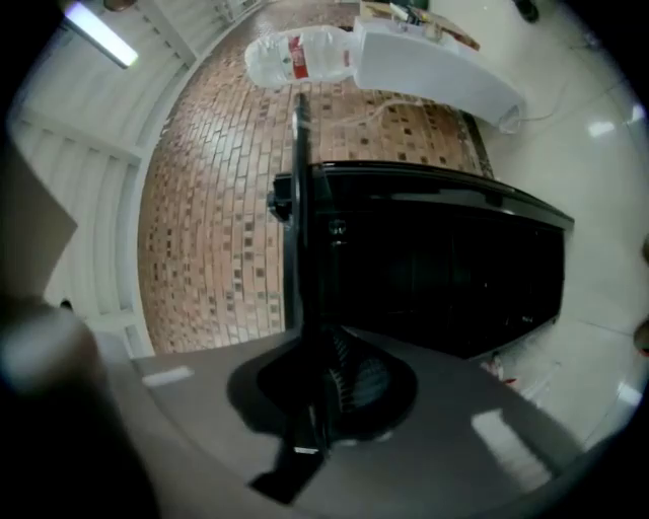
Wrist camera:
please estimate depth for point (281, 134)
632 mm
please estimate depth for point (447, 143)
585 mm
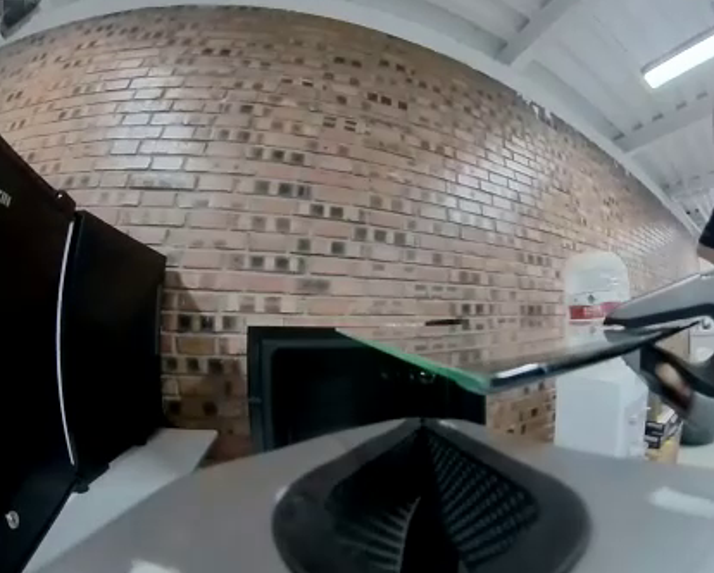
please estimate depth for point (563, 418)
723 mm
please estimate depth for point (571, 207)
1157 mm
